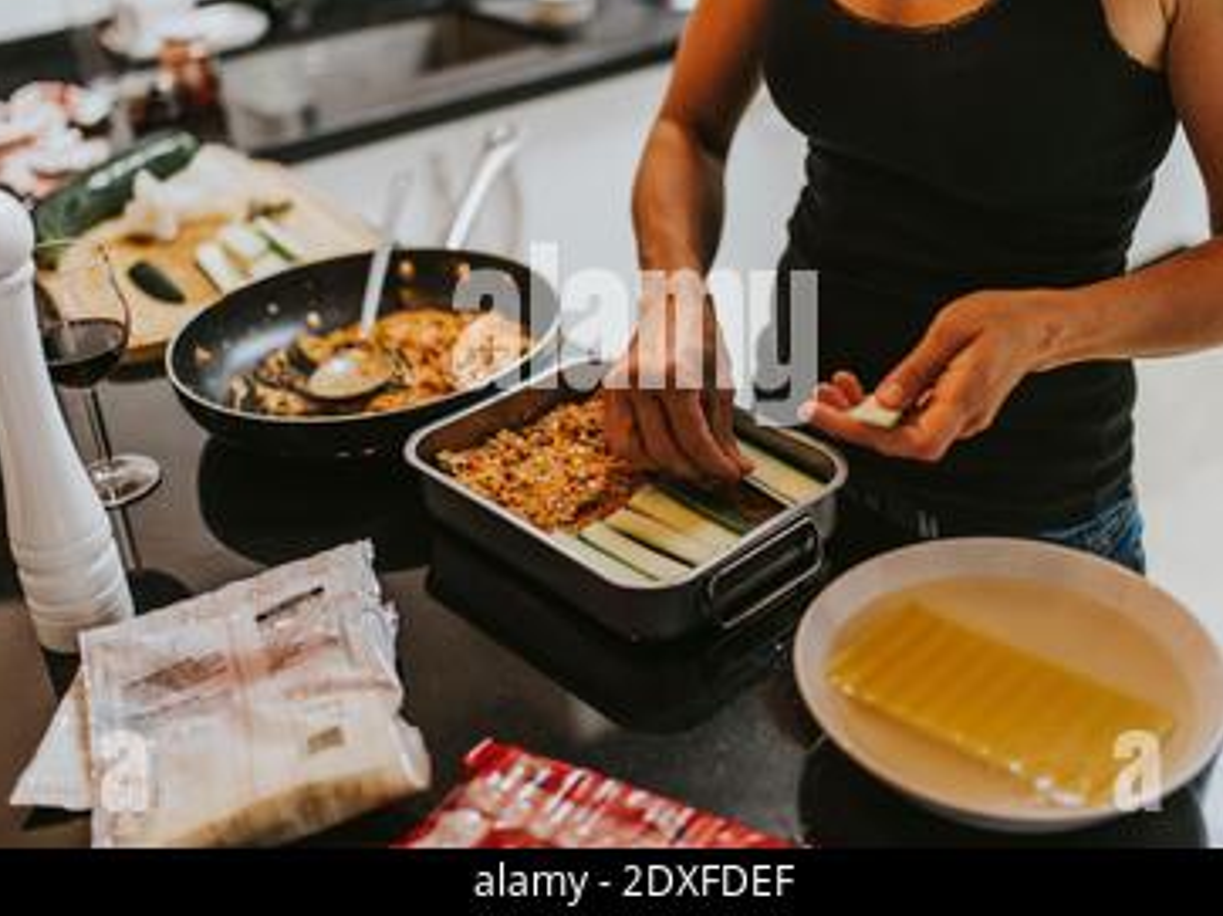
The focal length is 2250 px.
Identify whichever of the black frying pan and the wine glass lies farther from the camera.
A. the wine glass B. the black frying pan
Answer: B
Kindly provide the distance between the red and white package seen at (565, 812) and the metal baking dish seen at (603, 596).
A. 0.4 ft B. 0.5 ft
Answer: B
please estimate depth for the pepper grinder
A. 27.1 ft B. 4.5 ft C. 14.9 ft D. 8.2 ft
Answer: B
How far from the camera would you say the red and white package seen at (565, 812) is?
A. 6.0 ft B. 2.8 ft C. 4.1 ft D. 8.7 ft
Answer: C
How far back from the lens is the metal baking dish?
A. 2.1 ft B. 4.5 ft
Answer: B
